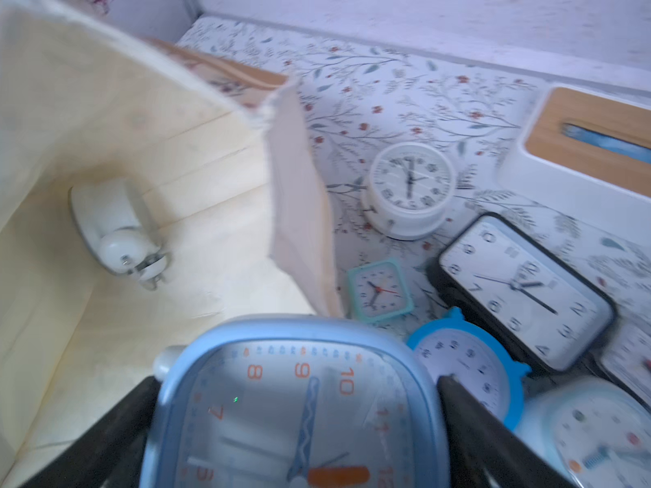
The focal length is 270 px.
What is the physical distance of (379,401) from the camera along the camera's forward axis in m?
0.093

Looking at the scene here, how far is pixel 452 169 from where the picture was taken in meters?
0.346

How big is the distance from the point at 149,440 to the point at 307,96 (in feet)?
1.682

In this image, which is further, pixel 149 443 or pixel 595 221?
pixel 595 221

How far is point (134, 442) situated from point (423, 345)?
26.9 cm

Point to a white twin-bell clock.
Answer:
(114, 228)

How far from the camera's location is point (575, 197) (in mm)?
344

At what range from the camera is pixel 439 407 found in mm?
94

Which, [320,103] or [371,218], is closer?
[371,218]

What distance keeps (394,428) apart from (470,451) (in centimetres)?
2.1

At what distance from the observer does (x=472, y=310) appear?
297mm

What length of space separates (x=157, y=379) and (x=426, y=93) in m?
0.520

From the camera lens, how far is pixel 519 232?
1.052ft

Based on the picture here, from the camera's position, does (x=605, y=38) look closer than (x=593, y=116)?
No

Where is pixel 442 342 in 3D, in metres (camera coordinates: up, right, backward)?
(-0.093, 0.117, -0.294)

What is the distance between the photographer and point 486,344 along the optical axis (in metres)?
0.283

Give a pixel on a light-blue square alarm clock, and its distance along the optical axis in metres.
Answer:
(292, 406), 0.090 metres

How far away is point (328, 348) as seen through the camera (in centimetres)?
9.6

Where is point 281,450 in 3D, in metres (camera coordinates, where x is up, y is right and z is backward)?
(-0.061, -0.014, -0.086)
